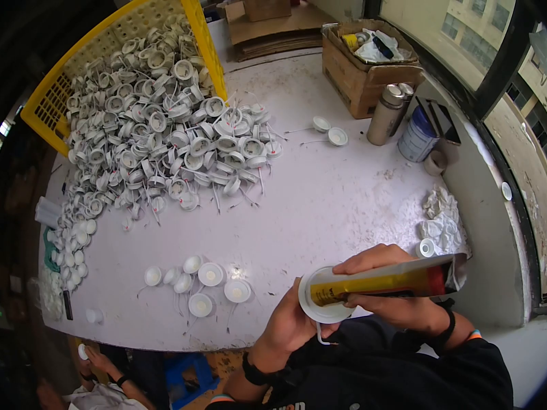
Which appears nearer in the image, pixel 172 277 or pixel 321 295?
pixel 321 295

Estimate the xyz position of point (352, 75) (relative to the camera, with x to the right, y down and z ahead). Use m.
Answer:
(0.273, -0.450, 0.592)

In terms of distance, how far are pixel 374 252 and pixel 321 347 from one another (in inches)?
11.74

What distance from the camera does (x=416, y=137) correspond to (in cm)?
56.2

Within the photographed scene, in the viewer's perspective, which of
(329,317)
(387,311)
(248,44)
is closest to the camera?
(387,311)

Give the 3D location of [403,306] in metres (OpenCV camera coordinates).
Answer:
(0.119, 0.094, 0.149)

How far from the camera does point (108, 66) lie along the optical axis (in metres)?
0.541

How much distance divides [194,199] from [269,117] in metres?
0.421

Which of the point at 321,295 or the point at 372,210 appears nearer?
the point at 321,295

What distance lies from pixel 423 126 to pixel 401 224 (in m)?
0.326

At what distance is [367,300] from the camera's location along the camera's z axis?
151mm

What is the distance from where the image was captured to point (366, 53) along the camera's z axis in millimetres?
570

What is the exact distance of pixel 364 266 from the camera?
0.156m

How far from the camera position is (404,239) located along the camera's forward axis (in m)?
0.577

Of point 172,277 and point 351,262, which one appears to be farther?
point 172,277

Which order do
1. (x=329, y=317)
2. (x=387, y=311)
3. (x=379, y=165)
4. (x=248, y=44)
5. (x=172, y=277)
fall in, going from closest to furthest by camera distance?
(x=387, y=311)
(x=329, y=317)
(x=172, y=277)
(x=379, y=165)
(x=248, y=44)

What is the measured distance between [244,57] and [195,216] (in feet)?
3.059

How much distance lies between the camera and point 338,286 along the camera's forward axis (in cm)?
15.7

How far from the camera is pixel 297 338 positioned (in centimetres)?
23.7

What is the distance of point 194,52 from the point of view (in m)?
0.598

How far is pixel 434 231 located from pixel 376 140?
1.260 ft

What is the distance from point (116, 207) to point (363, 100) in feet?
3.556

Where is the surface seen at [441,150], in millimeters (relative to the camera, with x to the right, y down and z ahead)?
(643, -205, 591)
